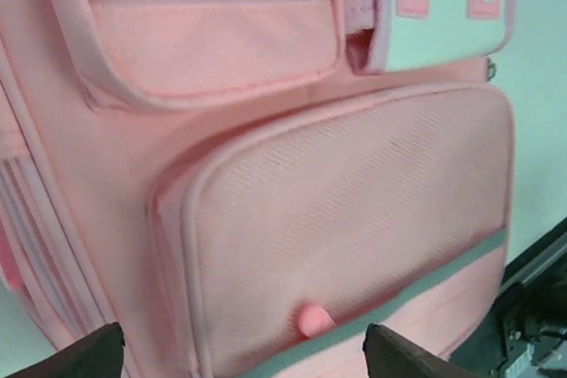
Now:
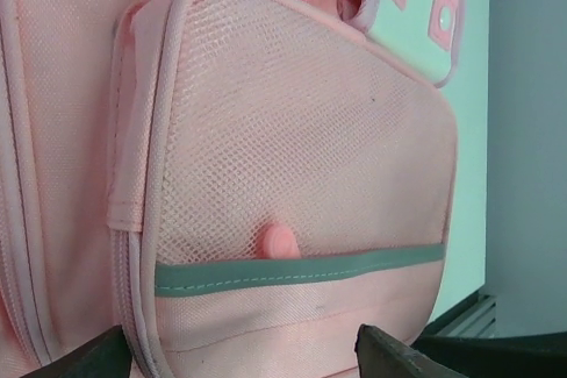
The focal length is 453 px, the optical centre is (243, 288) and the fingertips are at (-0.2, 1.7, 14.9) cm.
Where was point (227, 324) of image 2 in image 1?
out of view
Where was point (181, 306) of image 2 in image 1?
out of view
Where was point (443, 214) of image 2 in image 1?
[502, 197]
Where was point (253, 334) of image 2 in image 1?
out of view
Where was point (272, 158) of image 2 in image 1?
[296, 258]
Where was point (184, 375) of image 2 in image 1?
out of view
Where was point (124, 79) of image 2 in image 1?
[162, 248]
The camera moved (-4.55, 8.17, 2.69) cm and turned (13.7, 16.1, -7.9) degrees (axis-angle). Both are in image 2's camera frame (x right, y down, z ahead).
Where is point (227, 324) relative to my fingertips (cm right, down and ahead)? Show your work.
In image 1: out of view, so can't triangulate
Depth ≈ 15.8 cm
Right of the camera = (x - centre x) * depth / focal length = (227 - 243) * 15.8 / 453 = -0.6 cm
Down from the camera = (y - centre y) * depth / focal length = (324 - 288) * 15.8 / 453 = 1.3 cm
From the fingertips = (right, down, depth) - fingertips = (-0.6, 1.3, 15.8) - (-0.2, 1.7, 14.9) = (-0.4, -0.4, 0.9) cm
Between the fingers? maybe
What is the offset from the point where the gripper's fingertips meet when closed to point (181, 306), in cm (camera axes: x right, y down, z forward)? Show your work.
In image 1: out of view, so can't triangulate
Depth ≈ 14.1 cm
Right of the camera = (x - centre x) * depth / focal length = (181 - 243) * 14.1 / 453 = -1.9 cm
Down from the camera = (y - centre y) * depth / focal length = (306 - 288) * 14.1 / 453 = 0.6 cm
From the fingertips = (right, down, depth) - fingertips = (-1.9, 0.6, 14.1) - (-0.2, 1.7, 14.9) = (-1.7, -1.1, -0.8) cm
Between the fingers? maybe
